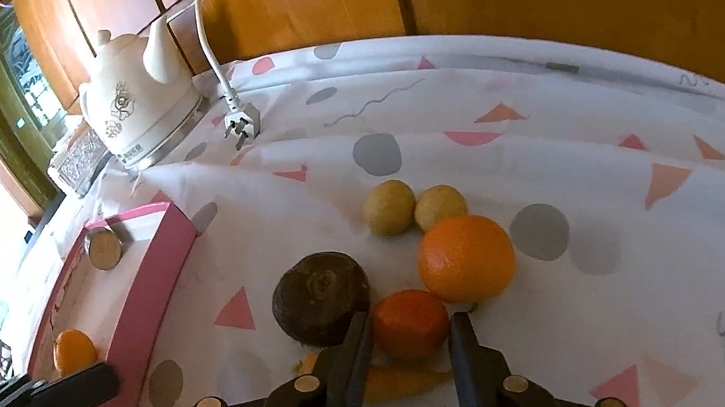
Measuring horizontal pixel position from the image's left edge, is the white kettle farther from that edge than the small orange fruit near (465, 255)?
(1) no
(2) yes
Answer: (1)
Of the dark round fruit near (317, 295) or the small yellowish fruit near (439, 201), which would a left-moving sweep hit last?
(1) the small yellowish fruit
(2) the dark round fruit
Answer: (2)
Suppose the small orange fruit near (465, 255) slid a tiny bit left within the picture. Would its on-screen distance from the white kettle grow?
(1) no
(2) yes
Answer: (1)
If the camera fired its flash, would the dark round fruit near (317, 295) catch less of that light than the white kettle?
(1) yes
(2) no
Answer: (2)
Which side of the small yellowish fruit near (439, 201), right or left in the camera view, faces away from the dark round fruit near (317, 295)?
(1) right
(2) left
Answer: (1)
